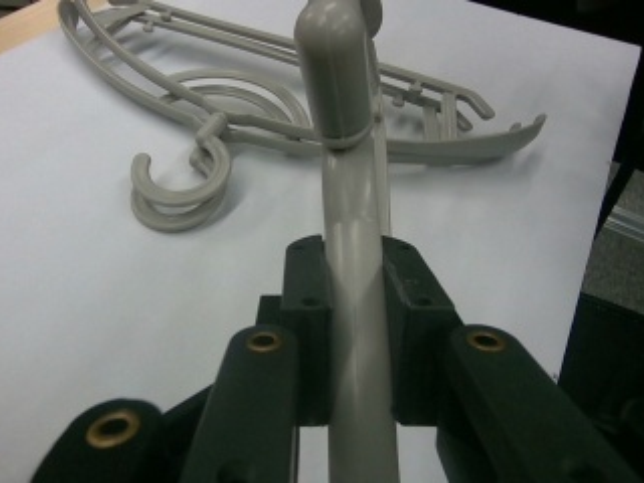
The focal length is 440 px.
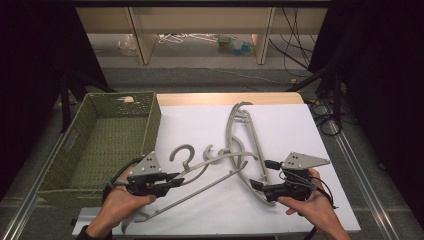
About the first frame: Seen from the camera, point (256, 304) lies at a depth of 25.5 centimetres.
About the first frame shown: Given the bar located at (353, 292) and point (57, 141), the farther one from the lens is point (57, 141).
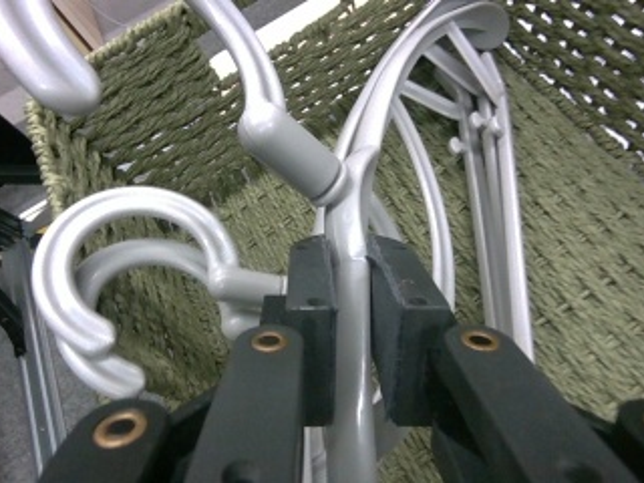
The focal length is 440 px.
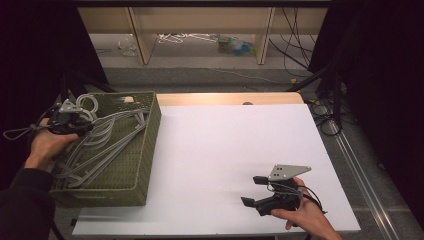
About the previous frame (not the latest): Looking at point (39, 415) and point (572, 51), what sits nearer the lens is point (572, 51).
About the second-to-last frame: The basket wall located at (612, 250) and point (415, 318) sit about 18.8 centimetres from each other.
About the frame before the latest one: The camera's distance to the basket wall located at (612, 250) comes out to 21.9 centimetres.
